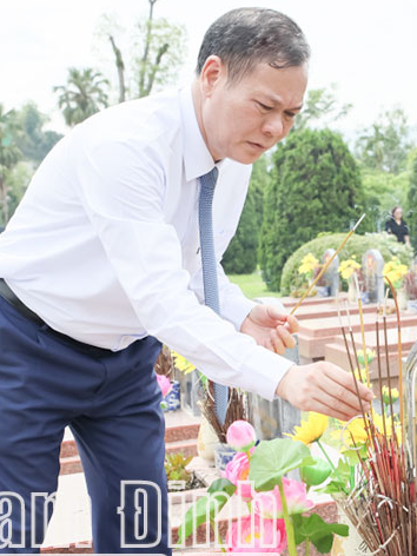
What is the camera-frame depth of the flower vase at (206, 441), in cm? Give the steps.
Opposite edges: (208, 421), (203, 460)
Physical size parallel to the image plane ≈ 16.6 cm
Size in pixels = √((208 - 203)² + (460 - 421)²) = 39 px
Focal length ≈ 790 px
Depth = focal length × physical size / size in pixels = 790 × 16.6 / 39 = 336.3 cm
